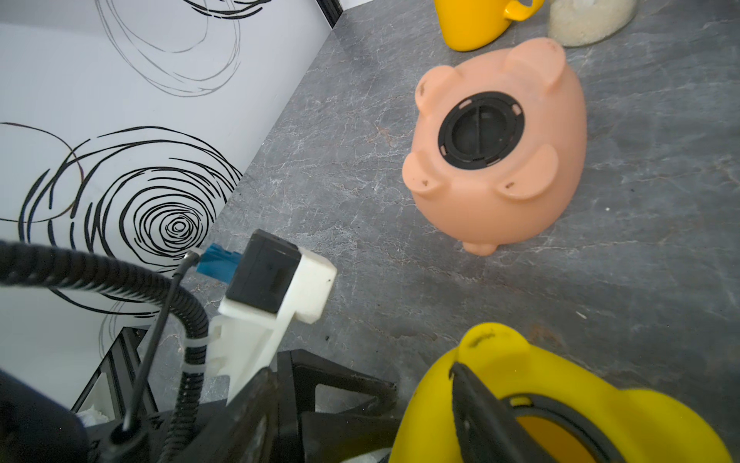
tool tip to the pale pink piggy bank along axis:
7.4 centimetres
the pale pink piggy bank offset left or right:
6.9 centimetres right
